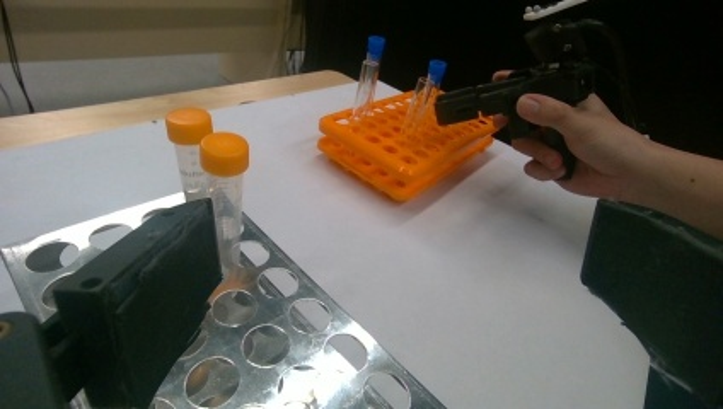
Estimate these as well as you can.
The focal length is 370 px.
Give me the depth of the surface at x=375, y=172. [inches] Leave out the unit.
14.9
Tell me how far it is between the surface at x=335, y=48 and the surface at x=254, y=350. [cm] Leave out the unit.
148.0
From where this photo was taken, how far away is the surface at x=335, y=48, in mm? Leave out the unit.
1463
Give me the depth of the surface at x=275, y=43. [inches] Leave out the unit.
70.5
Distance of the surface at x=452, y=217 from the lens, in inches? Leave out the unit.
15.0
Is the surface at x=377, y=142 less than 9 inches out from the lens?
Nope
